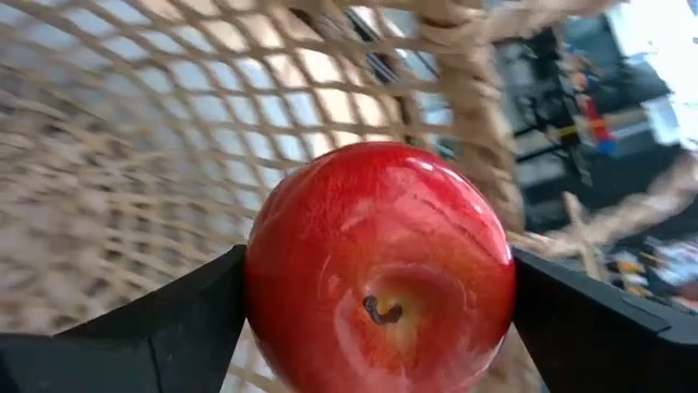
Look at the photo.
(1) Sorting the image centre and the basket seen at column 176, row 97 by x ascending, which comes first, the object or the centre?
Solution: The object.
(2) Suppose the image is mirrored across its horizontal midline. Is the basket seen at column 176, row 97 then right or left of centre?
Solution: Left.
